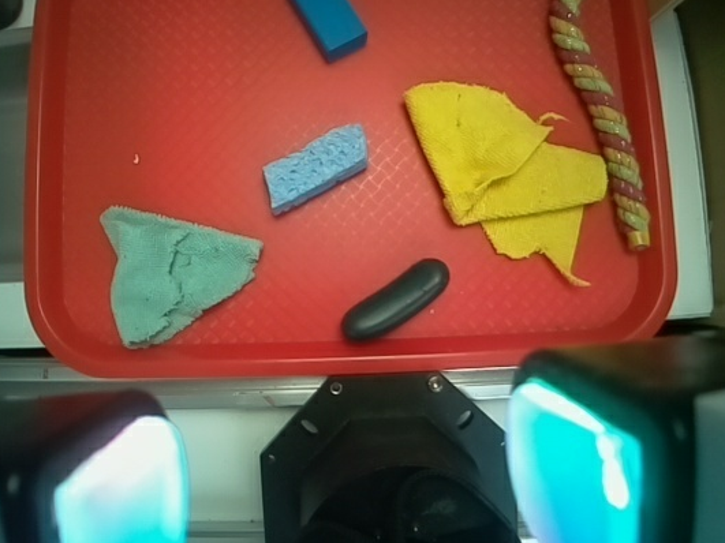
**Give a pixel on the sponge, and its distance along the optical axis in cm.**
(318,169), 26.5 centimetres

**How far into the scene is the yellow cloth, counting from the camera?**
27.1 centimetres.

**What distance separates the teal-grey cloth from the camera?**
26.9 centimetres.

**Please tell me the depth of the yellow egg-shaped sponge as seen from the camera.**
I don't see the yellow egg-shaped sponge anywhere in the frame.

